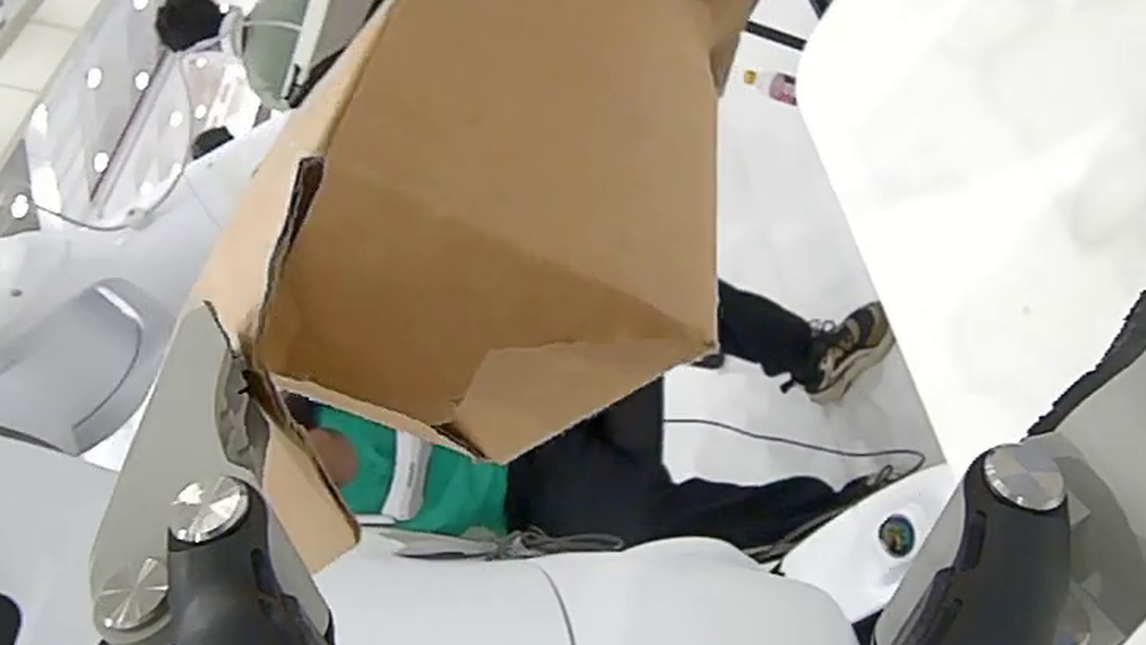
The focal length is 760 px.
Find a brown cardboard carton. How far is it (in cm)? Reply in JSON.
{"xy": [473, 242], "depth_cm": 13.0}
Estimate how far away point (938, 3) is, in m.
0.51
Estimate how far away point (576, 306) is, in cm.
13.7
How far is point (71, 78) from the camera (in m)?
4.19
